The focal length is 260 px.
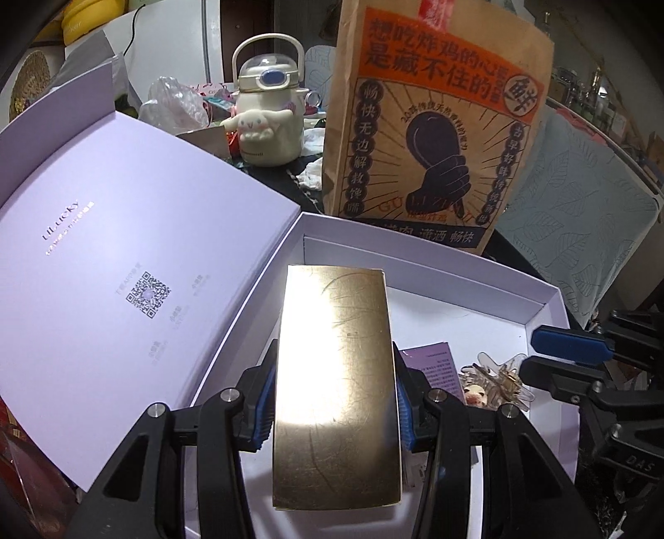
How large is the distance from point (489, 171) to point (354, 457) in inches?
7.77

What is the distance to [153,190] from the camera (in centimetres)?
12.4

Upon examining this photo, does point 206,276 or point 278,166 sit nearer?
point 206,276

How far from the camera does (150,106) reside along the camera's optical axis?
172 mm

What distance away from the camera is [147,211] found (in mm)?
118

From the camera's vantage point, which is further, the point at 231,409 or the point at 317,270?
the point at 317,270

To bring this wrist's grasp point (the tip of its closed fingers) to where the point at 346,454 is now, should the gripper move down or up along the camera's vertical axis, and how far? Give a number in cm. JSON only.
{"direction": "down", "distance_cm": 2.3}

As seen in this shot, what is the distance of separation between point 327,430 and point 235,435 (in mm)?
30

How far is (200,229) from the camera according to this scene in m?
0.13

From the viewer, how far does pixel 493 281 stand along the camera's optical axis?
16.8cm

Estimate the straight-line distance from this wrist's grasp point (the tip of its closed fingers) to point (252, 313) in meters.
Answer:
0.05

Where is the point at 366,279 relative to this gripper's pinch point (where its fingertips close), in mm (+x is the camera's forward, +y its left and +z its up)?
(-21, -16, 35)

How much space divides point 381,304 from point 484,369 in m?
0.10

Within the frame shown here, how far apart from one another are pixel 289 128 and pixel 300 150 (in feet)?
0.18

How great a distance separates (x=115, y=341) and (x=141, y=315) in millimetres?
19

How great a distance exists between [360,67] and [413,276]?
0.494 feet

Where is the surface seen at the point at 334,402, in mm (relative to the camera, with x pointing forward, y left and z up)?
(80, -1, -42)

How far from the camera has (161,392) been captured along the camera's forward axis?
0.286ft

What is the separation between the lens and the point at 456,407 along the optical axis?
68 millimetres

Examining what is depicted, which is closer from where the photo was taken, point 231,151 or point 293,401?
point 293,401

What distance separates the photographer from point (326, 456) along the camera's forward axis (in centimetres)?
6.9

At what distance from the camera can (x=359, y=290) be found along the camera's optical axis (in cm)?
10.6

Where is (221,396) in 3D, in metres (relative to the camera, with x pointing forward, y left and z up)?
(0.075, 0.037, -0.039)

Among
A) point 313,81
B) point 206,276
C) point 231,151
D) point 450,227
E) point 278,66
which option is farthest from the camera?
point 313,81

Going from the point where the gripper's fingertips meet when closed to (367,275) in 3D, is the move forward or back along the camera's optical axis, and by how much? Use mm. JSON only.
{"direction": "back", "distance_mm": 20}

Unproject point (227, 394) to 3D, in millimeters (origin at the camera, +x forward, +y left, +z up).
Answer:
(76, 35, -39)

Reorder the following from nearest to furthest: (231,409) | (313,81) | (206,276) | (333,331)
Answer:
(231,409), (333,331), (206,276), (313,81)
